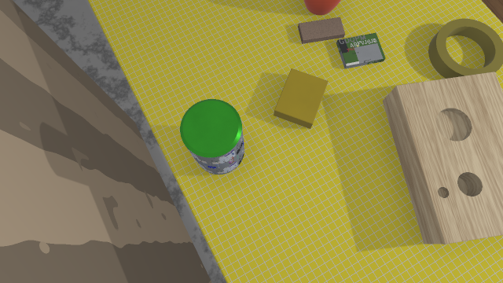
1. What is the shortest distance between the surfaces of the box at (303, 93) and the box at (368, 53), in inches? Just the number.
1.8
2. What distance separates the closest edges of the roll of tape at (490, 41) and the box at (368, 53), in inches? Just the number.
3.0
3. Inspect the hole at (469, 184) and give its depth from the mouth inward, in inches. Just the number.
1.2
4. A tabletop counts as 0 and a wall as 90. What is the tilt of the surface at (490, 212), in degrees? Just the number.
0
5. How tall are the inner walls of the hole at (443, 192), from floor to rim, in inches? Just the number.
0.3
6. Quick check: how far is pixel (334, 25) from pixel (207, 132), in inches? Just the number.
12.0
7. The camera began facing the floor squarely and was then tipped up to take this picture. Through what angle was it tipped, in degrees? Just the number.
17
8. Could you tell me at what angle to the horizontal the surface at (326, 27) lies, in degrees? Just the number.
0
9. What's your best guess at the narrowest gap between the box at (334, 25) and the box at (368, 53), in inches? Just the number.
0.3
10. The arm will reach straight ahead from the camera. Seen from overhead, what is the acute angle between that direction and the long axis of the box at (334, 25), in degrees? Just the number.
82
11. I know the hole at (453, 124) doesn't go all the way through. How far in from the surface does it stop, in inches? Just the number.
0.4
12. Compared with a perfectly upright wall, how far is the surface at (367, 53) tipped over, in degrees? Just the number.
90
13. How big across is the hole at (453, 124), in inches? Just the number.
1.9
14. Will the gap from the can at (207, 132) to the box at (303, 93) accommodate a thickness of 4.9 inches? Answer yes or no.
No
